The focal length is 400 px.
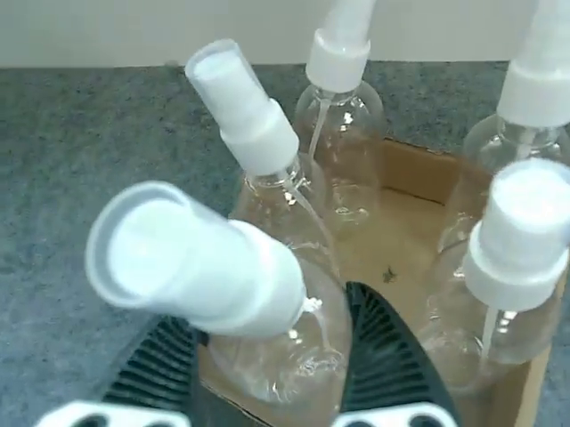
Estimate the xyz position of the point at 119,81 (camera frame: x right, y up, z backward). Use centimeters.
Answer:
(-15.7, 11.9, -36.2)

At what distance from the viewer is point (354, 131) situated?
0.18 metres

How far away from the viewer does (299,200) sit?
156 mm

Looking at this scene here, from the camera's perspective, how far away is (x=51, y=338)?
0.786 feet

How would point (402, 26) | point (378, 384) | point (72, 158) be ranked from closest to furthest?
point (378, 384) → point (402, 26) → point (72, 158)

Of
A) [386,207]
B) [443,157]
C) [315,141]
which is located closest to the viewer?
[315,141]

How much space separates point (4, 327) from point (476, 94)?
0.35m

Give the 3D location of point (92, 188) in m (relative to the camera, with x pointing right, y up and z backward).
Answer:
(-0.150, 0.019, -0.298)

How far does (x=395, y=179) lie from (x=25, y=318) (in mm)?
244

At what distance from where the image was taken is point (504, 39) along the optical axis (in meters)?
0.28

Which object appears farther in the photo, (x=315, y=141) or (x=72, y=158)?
(x=72, y=158)

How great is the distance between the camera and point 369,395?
83 mm

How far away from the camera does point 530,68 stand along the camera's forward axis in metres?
0.12

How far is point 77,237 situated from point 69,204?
3.2 centimetres

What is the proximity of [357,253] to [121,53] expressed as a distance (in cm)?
28.6

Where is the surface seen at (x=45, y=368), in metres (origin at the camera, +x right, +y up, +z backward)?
(-0.143, -0.089, -0.230)

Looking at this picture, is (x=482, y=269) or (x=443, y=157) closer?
(x=482, y=269)

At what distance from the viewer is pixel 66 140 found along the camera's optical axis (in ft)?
1.08

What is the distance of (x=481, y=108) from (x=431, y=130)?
0.04 metres

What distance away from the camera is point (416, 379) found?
0.08 m

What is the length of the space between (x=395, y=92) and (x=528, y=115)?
0.583 ft

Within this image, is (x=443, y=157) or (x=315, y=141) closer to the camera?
(x=315, y=141)

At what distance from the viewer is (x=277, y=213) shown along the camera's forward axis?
0.525 feet
